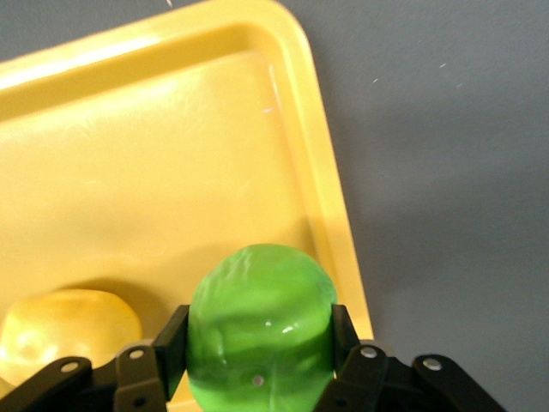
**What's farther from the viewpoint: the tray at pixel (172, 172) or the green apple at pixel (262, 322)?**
tray

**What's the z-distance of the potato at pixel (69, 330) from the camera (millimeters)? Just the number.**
205

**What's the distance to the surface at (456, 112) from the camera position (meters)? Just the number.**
0.217

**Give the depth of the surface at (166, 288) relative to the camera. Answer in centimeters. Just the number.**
24.9

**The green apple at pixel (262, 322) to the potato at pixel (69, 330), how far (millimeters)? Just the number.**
150

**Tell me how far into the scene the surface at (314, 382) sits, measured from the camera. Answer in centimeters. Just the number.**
12.9

